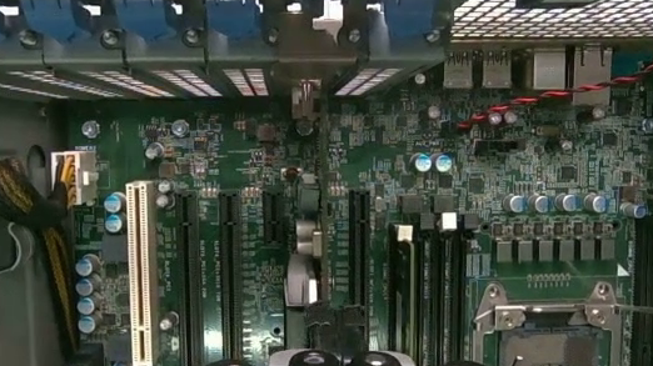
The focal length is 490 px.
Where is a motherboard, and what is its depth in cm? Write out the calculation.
Position in the image: (477, 241)
Endpoints: (74, 225), (634, 242)
Size in pixels = √((634 - 74)² + (242 - 225)²) = 560 px
Real size ≈ 27.4 cm
Distance = focal length · real size / size in pixels = 490 · 27.4 / 560 = 24.0 cm
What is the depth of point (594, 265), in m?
0.243
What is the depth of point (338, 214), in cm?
23.6
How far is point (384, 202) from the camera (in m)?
0.237
